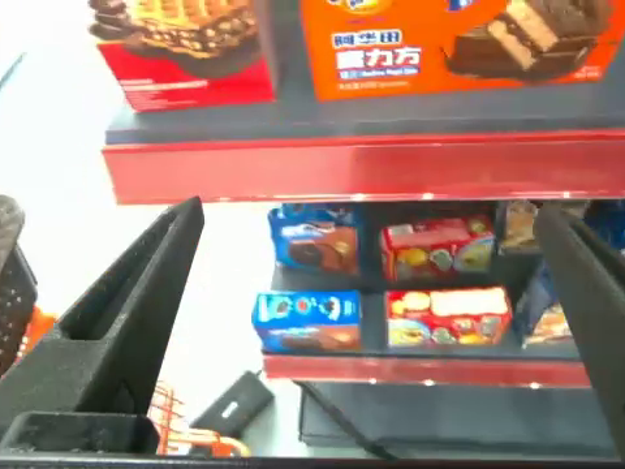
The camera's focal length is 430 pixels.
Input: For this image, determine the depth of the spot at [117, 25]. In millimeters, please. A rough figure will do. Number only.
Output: 246
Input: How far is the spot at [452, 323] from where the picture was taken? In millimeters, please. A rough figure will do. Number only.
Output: 530
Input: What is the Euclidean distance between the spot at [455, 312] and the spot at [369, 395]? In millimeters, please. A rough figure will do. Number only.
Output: 508
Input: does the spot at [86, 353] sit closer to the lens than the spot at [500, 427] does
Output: Yes.
